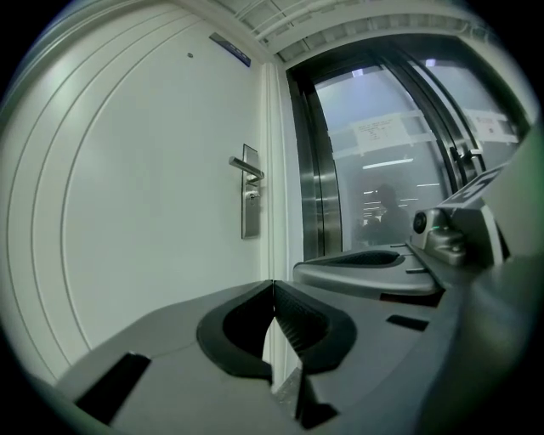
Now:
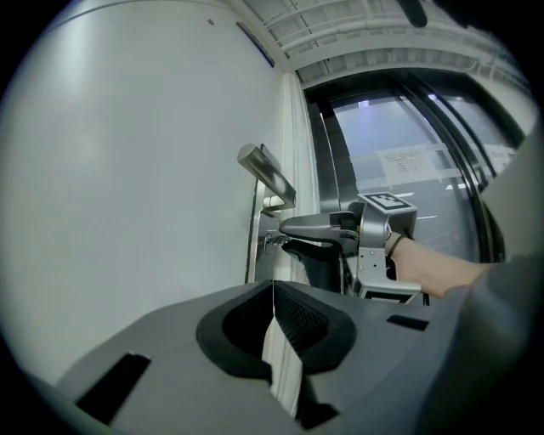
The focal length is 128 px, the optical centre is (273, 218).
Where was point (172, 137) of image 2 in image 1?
[199, 156]
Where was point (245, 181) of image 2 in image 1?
[236, 168]
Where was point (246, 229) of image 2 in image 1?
[239, 191]
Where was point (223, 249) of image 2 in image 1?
[229, 200]
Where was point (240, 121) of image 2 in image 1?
[228, 134]
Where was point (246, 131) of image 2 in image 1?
[233, 138]
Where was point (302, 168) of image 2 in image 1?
[274, 151]
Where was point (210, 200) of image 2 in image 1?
[220, 180]
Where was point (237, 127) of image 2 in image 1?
[227, 138]
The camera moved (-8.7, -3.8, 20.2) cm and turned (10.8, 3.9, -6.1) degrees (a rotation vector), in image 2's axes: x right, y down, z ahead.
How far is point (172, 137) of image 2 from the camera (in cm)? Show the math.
Match in image 1: (199, 156)
Lens distortion: too large to triangulate
Depth ≈ 10.5 cm
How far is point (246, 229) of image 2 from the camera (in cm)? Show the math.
Match in image 1: (239, 191)
Lens distortion: small
Without the rotation = (239, 191) rotated by (-10.8, -3.9, 6.1) degrees = (232, 211)
Parallax in y = 211 - 229 = -18 px
Pixels from centre = 211 - 218 = -7 px
Depth = (focal length · move down - pixels from centre · move ahead) / parallax = (128 · (-3.8) - (-7) · 20.2) / (-18) = (-486.4 - (-141.4)) / (-18) = -345 / (-18) = 19.2 cm
